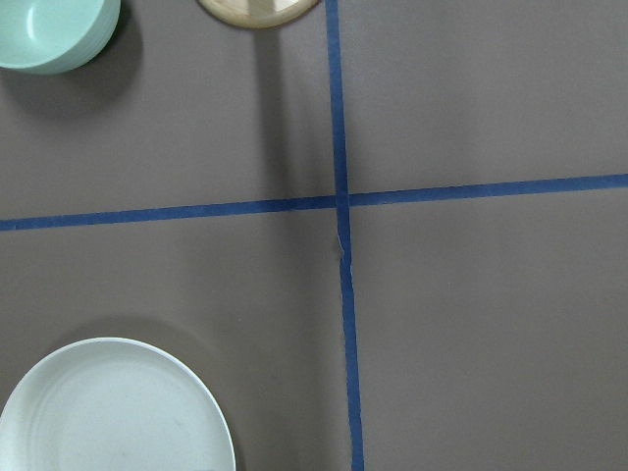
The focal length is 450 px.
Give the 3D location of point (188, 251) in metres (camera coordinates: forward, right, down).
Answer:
(0.379, -0.106, 0.015)

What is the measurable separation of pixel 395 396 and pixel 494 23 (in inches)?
11.97

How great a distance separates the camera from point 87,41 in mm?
348

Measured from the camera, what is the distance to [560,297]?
0.344m

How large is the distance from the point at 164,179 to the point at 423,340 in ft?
0.820

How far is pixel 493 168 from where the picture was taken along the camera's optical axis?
35.3 cm

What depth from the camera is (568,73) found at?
1.145 ft

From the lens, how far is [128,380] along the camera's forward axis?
1.246 ft

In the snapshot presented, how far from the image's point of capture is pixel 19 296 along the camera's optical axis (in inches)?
15.63

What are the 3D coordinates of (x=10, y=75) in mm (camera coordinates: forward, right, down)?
(404, -273, -142)

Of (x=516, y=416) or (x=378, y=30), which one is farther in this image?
(x=378, y=30)

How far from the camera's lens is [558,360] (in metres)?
0.343

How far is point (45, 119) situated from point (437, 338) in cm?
38.1

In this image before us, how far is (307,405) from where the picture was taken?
0.363m

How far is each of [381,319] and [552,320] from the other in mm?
129

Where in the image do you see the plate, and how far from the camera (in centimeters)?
[119, 412], 38.1 centimeters
